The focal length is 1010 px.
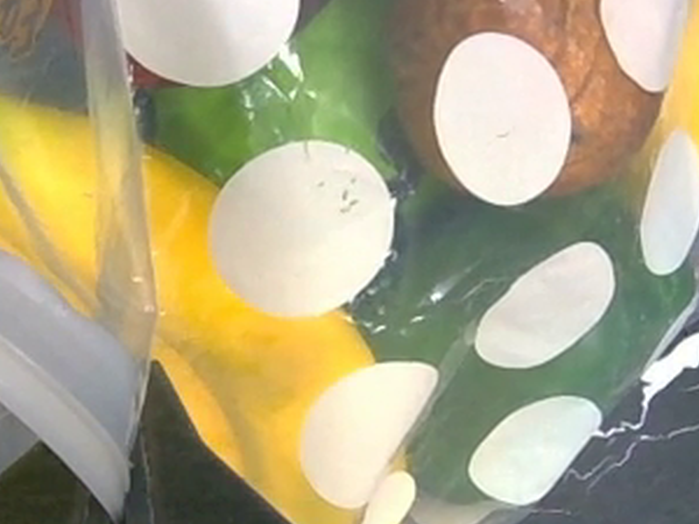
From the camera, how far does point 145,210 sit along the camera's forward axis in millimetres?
142

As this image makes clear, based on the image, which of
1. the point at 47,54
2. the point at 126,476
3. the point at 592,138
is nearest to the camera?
the point at 126,476

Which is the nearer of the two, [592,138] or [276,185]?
[276,185]

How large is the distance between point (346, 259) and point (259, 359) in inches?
0.79

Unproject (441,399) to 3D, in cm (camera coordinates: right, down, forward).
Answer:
(1.5, 2.3, 17.8)

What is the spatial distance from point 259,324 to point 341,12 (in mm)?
48

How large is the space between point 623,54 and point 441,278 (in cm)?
5.0

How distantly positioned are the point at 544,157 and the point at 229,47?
5.7 centimetres

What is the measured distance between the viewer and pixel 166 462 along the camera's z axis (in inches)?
3.96

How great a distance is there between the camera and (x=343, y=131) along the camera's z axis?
0.154 metres

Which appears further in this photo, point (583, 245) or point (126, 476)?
point (583, 245)

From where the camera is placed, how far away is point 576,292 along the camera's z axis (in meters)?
0.186

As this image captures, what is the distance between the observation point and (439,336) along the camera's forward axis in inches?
6.76

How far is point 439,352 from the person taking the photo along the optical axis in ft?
0.568

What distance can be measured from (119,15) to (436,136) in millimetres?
53

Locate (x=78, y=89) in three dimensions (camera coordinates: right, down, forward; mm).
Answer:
(-38, -24, 136)

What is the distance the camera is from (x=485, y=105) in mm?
167

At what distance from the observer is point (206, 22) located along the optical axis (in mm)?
143

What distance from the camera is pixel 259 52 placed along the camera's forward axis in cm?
14.7

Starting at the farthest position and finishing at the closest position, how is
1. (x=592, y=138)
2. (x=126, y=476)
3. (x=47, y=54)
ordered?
(x=592, y=138) → (x=47, y=54) → (x=126, y=476)

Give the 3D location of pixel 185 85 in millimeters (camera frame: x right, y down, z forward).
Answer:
(-23, -25, 143)

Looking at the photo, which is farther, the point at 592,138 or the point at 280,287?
the point at 592,138
